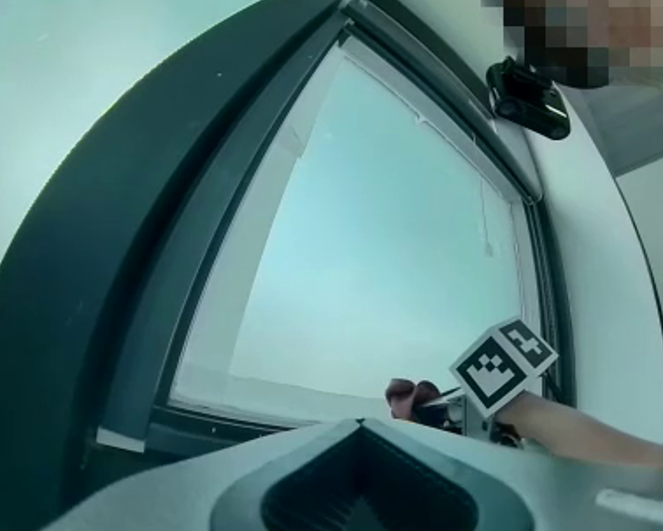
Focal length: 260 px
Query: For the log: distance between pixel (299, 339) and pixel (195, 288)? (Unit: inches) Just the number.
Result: 5.4
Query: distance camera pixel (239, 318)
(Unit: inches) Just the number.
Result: 10.8
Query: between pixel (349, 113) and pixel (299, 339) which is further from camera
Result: pixel (349, 113)
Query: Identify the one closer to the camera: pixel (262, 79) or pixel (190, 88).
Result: pixel (190, 88)
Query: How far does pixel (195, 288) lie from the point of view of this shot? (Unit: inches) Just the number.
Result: 8.2
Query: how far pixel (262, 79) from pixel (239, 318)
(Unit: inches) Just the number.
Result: 10.4
